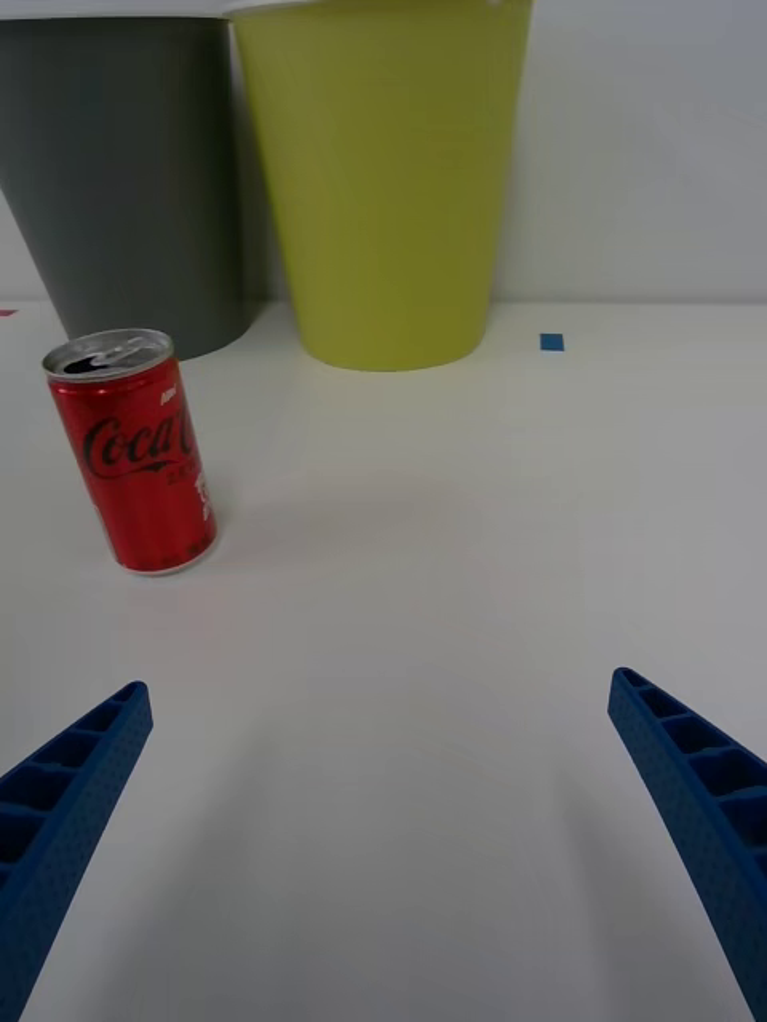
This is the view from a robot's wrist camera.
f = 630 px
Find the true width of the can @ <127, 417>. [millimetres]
Roughly 48 mm.
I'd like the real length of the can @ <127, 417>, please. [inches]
Roughly 4.3 in.
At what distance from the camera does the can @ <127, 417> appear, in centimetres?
Roughly 24.7 cm.
